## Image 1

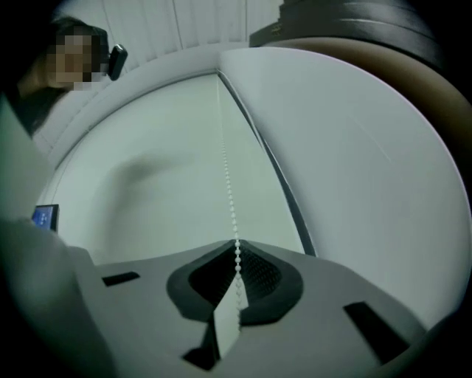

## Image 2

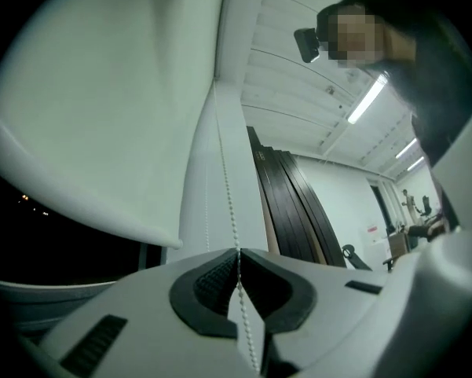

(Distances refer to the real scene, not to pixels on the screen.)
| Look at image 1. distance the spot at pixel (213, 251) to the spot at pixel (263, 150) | 29.0 cm |
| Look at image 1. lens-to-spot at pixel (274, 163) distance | 28.3 cm |
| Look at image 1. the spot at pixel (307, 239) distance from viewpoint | 20.0 cm |
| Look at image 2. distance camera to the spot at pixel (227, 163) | 38.2 cm |
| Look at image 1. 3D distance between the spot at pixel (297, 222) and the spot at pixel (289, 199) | 5.4 cm |
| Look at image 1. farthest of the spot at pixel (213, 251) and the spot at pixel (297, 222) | the spot at pixel (297, 222) |
